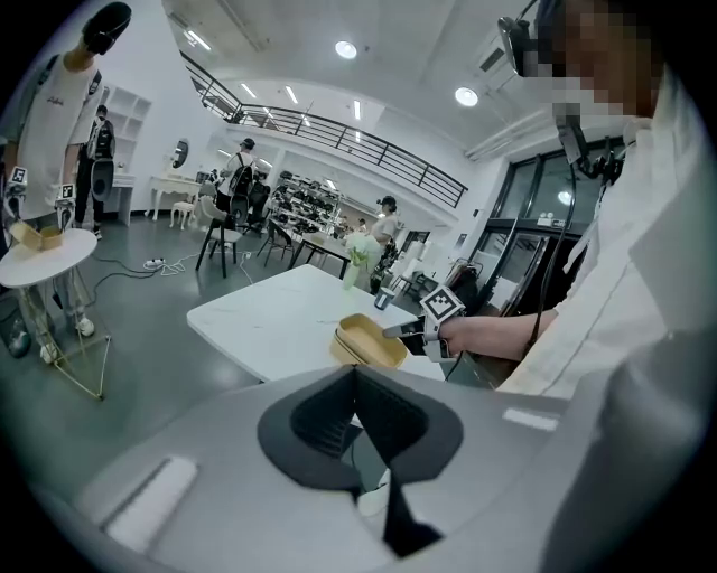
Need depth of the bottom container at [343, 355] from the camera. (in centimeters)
36.7
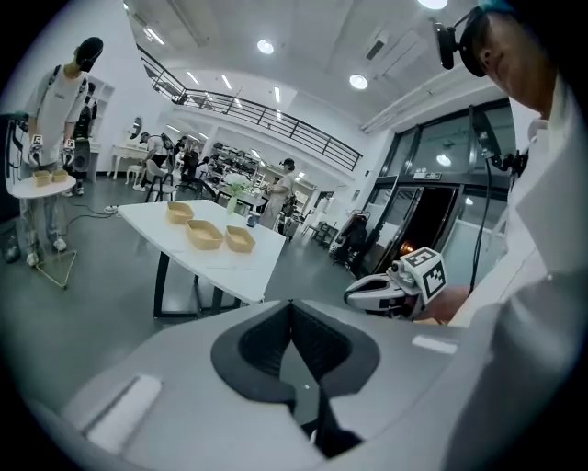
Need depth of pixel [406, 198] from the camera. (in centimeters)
241.9
